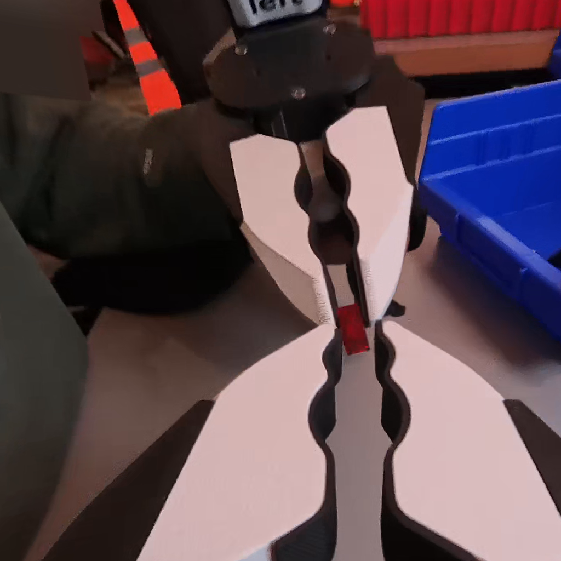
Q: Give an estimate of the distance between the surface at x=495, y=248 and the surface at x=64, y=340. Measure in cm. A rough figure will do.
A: About 28 cm.
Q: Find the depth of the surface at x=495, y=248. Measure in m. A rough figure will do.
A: I'd say 0.28 m.
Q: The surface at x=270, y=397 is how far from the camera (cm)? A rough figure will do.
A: The camera is 10 cm from the surface at x=270, y=397.
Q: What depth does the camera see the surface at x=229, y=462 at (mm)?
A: I'd say 79 mm.
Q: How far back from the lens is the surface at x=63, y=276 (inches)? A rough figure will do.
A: The surface at x=63, y=276 sits about 15 in away.
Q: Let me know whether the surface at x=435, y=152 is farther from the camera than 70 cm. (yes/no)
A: No
